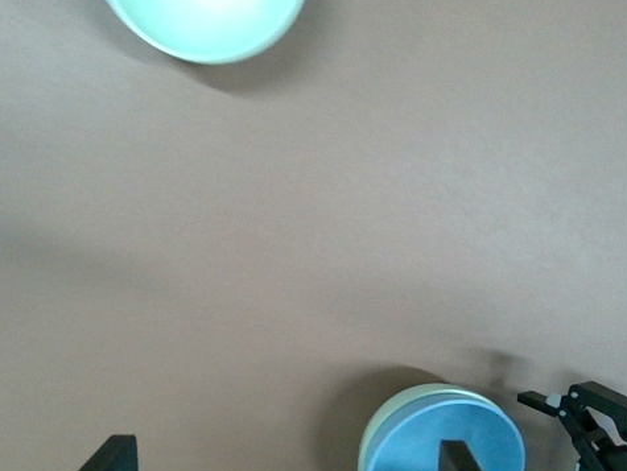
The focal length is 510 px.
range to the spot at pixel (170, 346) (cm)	42.0
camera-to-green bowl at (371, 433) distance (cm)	39.5
